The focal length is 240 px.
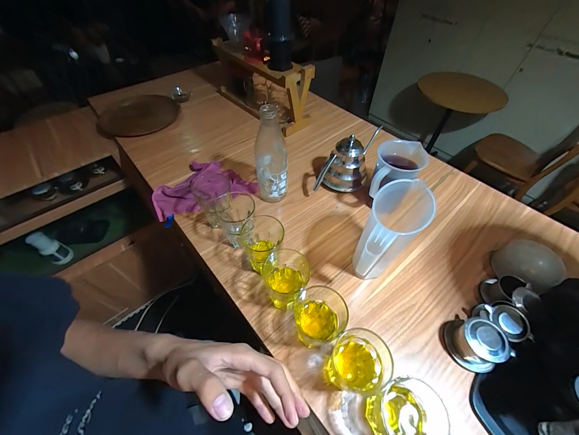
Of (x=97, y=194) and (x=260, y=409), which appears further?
(x=97, y=194)

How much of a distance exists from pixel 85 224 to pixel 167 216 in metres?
0.805

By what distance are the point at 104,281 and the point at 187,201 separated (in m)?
0.833

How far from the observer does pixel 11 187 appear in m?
0.765

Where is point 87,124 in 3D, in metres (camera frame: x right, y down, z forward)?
(-0.795, -0.365, 0.962)

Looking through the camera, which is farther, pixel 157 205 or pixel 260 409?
pixel 157 205

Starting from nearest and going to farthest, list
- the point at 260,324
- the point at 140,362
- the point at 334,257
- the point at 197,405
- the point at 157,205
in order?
the point at 140,362 → the point at 197,405 → the point at 260,324 → the point at 334,257 → the point at 157,205

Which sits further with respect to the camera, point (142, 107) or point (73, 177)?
point (142, 107)

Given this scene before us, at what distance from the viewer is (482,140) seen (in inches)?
80.61

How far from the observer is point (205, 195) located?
0.690 meters

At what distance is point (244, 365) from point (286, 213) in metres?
0.462

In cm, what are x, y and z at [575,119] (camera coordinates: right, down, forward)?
(189.2, -64.9, 161.3)

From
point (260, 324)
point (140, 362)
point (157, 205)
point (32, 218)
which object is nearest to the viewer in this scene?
point (140, 362)

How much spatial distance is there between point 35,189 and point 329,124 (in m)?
1.126

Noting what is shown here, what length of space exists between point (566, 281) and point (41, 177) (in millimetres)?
1502

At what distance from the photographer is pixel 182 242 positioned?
1375 mm

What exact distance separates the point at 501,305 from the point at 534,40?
2.134 m

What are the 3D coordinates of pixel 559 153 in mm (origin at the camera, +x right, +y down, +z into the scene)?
(1910, -452, 1728)

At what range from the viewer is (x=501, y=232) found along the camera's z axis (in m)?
0.661

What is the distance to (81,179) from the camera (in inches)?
37.46

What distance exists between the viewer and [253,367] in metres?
0.260

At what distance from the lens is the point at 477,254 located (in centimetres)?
61.7

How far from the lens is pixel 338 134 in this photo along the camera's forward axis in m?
0.940
